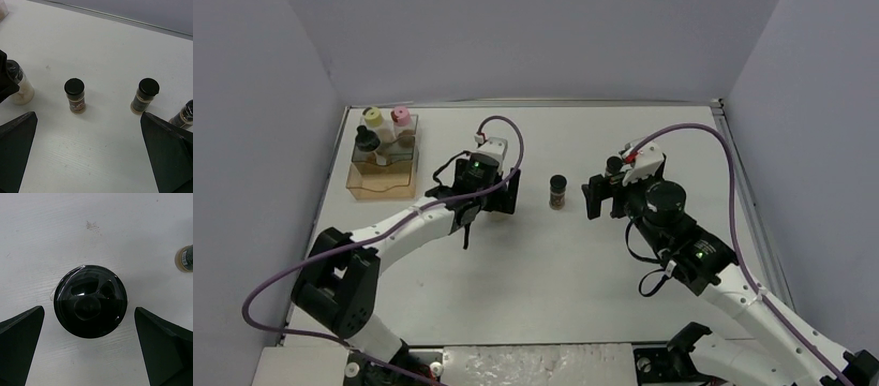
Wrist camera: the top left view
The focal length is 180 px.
The gripper's remaining advance to be level with the shiny-capped jar at [190, 113] is ninety-six millimetres.
Counting only the direction the gripper points, the dark-labelled jar at [144, 95] is ahead of the jaw tips by one hundred thirty-nine millimetres.
Centering the tool tip on the shiny-capped jar at [190, 113] calls for a sideways translation of one hundred eighty-eight millimetres to the right.
